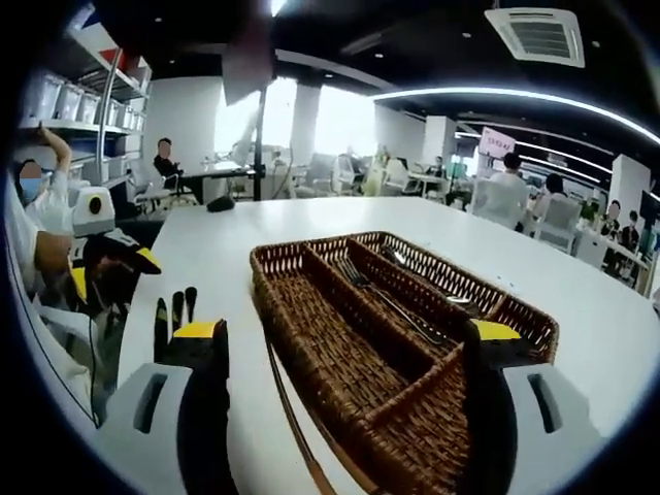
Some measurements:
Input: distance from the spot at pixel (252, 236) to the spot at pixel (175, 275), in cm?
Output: Looks like 20.1 centimeters.
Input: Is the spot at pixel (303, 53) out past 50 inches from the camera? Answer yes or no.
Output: yes
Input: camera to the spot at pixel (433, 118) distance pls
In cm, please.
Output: The camera is 522.8 centimeters from the spot at pixel (433, 118).
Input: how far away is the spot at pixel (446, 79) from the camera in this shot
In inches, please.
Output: About 125.9 inches.
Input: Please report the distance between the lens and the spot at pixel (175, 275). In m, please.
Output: Its depth is about 0.262 meters.
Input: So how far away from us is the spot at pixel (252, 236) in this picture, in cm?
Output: The camera is 44.3 centimeters from the spot at pixel (252, 236).
